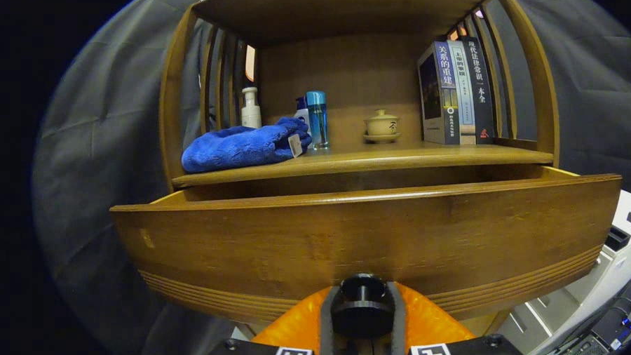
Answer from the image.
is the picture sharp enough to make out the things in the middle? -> yes, it's fairly clear
please estimate depth for the blue towel located at (242, 146)
Round it. Spell it out. -> Twenty-nine centimetres.
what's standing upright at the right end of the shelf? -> a few books
Find the distance between the point located at (399, 158) and the camera. Round it. Spell it out. -> Twenty-four centimetres.
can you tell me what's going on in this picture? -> a gripper with orange fingers is in front of a wooden cabinet with a drawer pulled open, and the shelf above holds a blue towel, some bottles, a small lidded cup and some books.
Guess how far the point located at (364, 161) is from the lens. Round it. Spell it out. -> Twenty-five centimetres.
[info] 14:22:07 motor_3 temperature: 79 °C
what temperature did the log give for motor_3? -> 79 °C
Is the spot at pixel (345, 128) set back farther from the camera than the teacup located at (382, 126)? -> Yes.
